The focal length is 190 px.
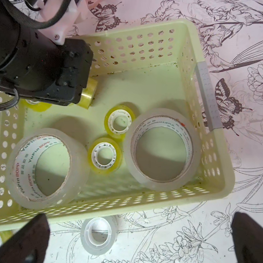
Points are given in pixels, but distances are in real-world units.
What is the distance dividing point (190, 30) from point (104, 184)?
0.756ft

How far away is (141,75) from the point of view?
1.055 feet

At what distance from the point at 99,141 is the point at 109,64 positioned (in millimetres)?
117

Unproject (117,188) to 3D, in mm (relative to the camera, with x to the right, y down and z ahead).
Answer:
(-20, 75, 286)

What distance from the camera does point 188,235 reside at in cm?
26.3

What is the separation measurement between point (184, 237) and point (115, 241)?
0.094 meters

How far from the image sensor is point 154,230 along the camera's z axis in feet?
0.886

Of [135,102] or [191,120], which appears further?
[135,102]

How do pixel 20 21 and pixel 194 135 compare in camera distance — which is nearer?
pixel 20 21

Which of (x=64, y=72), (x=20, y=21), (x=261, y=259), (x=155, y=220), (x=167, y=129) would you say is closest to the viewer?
(x=261, y=259)

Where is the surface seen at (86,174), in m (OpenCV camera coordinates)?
(-0.063, 0.057, 0.283)

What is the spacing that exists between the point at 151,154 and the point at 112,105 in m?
0.098

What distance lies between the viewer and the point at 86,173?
28.0 centimetres

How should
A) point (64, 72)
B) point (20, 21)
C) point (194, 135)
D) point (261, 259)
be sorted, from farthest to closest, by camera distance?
point (194, 135) > point (64, 72) > point (20, 21) > point (261, 259)

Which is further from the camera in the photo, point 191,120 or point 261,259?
point 191,120

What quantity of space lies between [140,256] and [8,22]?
11.10 inches

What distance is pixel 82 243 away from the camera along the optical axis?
0.856 feet

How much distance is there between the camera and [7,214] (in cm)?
26.7

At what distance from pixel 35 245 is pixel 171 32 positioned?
26.1cm

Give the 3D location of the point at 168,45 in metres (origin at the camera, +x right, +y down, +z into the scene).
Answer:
(0.057, -0.122, 0.280)

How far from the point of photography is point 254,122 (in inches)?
11.15

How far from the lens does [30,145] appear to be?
0.276 m

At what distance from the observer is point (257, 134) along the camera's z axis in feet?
0.915
